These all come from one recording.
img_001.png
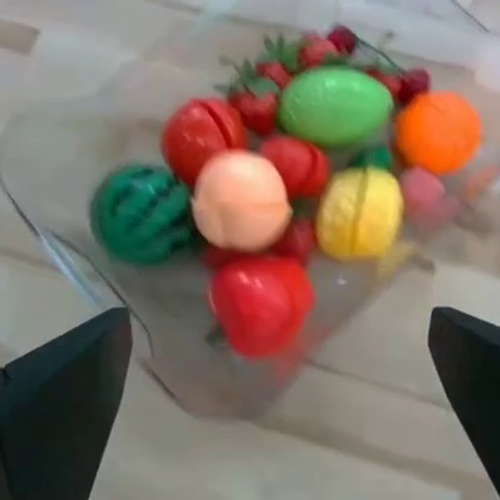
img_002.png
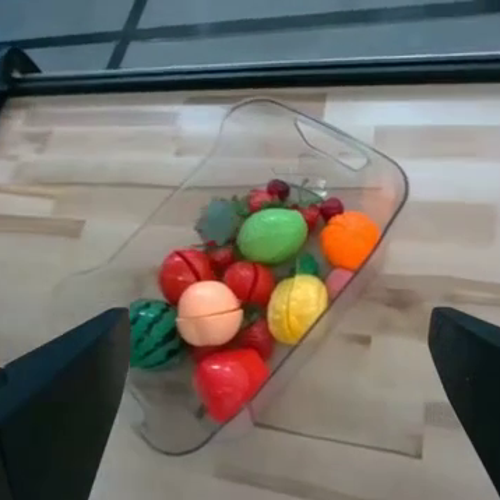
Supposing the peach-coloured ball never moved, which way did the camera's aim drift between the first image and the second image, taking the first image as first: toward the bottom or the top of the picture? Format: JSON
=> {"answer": "the top"}
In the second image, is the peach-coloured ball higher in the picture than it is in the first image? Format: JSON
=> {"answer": "no"}
